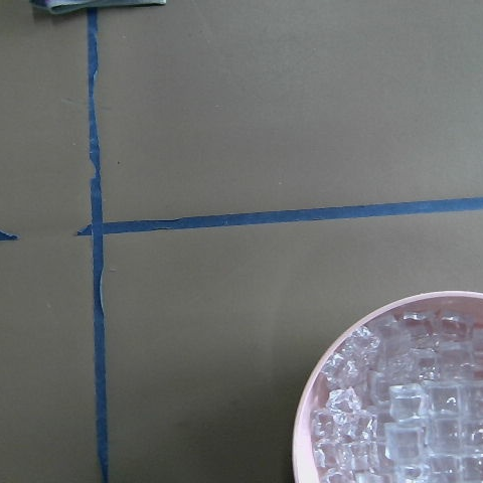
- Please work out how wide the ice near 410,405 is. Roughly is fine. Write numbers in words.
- Twenty-five millimetres.
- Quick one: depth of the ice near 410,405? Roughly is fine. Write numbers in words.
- Three hundred thirty-two millimetres.
